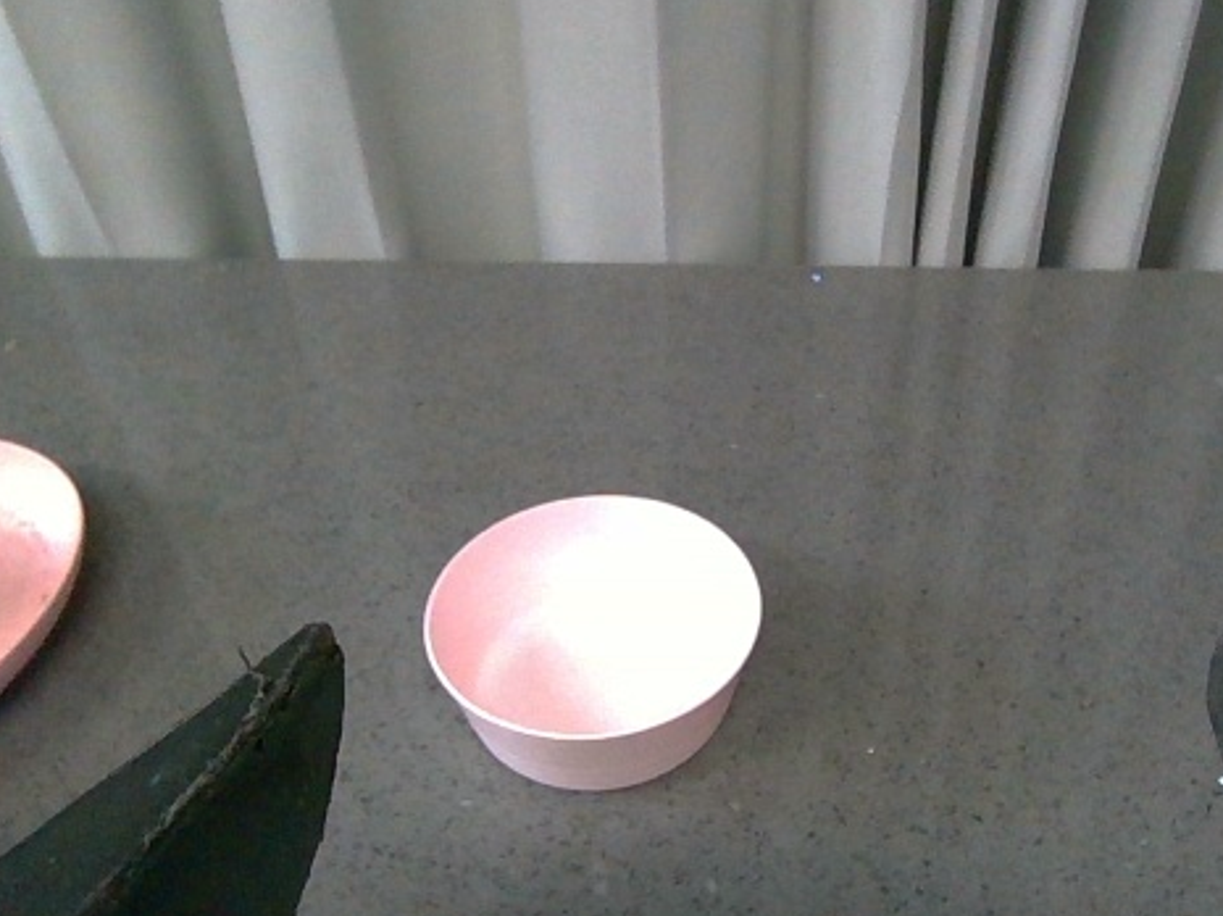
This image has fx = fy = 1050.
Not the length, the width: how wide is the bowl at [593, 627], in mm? roughly 118 mm
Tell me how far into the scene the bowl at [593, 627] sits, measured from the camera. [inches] 16.6 in from the camera.
